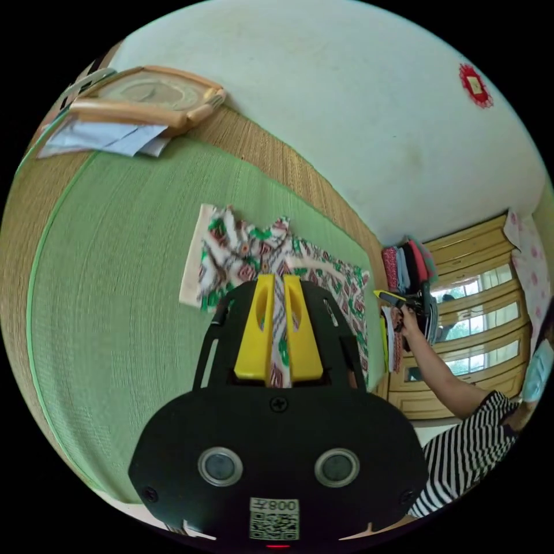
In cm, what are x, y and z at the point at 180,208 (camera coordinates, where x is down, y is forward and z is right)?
(-11.2, 20.2, -14.9)

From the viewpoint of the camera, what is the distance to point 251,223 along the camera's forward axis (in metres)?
0.30

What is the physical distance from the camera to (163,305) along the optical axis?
161 mm

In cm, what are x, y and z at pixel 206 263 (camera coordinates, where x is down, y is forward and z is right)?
(-2.7, 20.8, -9.9)

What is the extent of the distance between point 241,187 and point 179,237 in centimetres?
18.6

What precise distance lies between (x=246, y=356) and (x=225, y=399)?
0.91 inches

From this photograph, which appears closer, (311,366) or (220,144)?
(311,366)

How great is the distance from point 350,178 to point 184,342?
3.396 ft

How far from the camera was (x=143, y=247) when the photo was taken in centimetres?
15.6

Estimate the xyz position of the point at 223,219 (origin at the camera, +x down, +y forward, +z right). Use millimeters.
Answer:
(-104, 243, -91)

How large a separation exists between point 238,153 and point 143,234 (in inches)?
12.71

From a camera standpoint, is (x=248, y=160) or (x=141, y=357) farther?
(x=248, y=160)

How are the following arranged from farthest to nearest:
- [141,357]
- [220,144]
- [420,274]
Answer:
[420,274]
[220,144]
[141,357]

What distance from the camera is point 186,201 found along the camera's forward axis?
211 mm

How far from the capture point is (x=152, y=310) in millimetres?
150

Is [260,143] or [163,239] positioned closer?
[163,239]

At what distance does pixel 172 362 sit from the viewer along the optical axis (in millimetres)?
149

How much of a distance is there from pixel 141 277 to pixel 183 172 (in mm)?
198

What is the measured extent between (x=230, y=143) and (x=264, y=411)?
0.50m

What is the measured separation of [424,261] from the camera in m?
1.01

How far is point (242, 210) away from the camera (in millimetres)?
289

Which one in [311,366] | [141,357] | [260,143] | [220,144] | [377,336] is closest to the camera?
[311,366]

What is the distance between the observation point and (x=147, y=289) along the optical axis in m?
0.15
